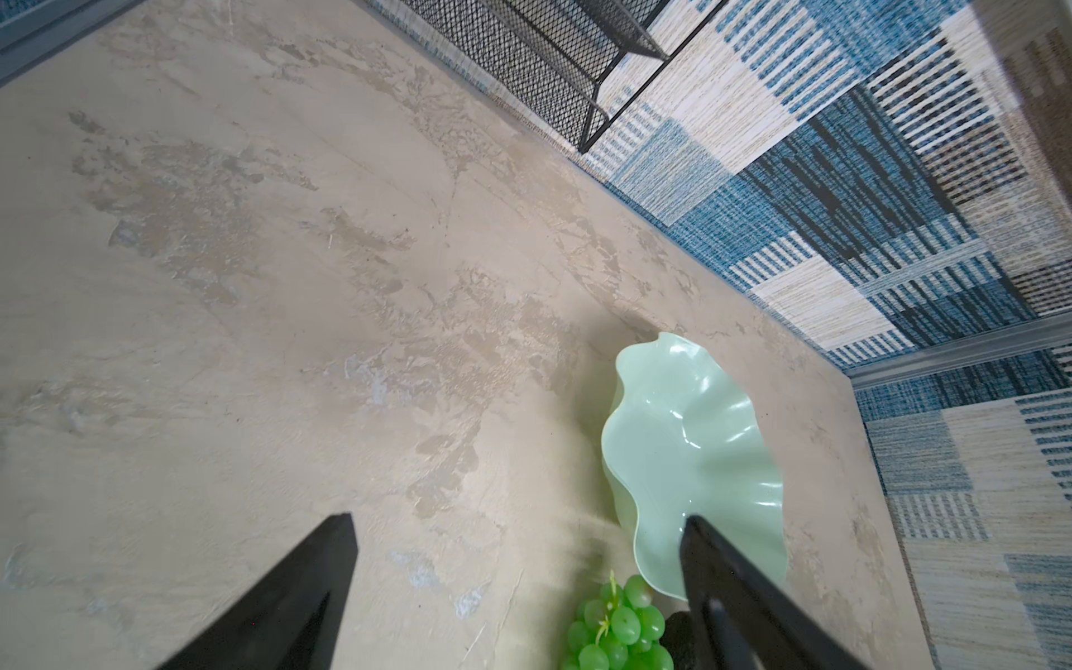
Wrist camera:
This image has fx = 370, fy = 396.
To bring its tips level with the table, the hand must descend 18cm.
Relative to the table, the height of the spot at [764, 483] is 5cm.
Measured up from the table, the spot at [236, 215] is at 0cm.
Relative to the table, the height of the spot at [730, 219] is 6cm.
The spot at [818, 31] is 24cm above the table.
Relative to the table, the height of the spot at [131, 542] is 0cm.
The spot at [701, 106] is 13cm above the table.
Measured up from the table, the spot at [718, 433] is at 3cm.
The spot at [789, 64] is 21cm above the table.
